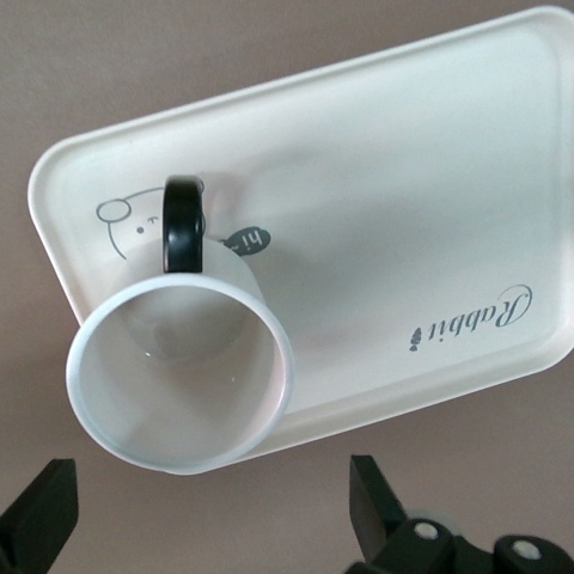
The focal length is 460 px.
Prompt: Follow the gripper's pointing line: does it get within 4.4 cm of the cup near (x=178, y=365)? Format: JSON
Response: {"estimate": true}

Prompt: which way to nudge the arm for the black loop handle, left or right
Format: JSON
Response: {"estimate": "left"}

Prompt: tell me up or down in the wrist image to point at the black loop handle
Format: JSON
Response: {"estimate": "up"}

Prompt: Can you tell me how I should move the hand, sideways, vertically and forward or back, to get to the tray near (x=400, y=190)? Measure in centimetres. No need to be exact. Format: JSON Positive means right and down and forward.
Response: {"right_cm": 10, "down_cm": -11, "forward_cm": 11}

